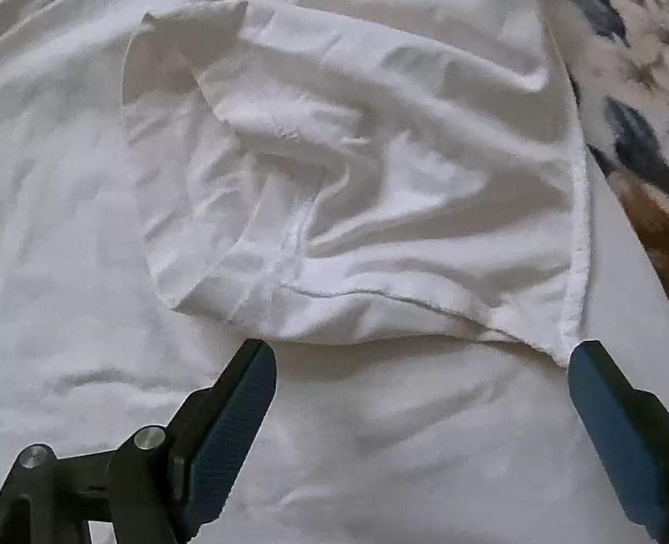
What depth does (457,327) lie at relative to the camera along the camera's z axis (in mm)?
142

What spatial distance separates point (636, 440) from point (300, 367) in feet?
0.356

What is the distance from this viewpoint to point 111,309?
16.1cm

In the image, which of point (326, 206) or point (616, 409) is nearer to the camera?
point (616, 409)

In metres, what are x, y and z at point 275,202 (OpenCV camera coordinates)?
(-0.021, -0.024, 0.155)

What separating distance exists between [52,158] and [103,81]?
0.137 ft

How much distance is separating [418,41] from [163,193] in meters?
0.109

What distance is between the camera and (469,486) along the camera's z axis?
0.448ft

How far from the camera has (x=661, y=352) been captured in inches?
5.20

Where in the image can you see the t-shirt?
[351,140]

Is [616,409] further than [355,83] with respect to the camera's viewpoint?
No

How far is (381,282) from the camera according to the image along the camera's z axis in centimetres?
14.3

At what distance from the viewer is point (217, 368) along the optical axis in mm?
155

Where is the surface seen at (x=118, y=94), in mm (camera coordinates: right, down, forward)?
(-96, -72, 166)

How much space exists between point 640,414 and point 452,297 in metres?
0.076

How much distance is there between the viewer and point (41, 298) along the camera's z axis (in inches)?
6.44

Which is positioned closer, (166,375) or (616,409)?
(616,409)

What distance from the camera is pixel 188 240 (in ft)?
0.519
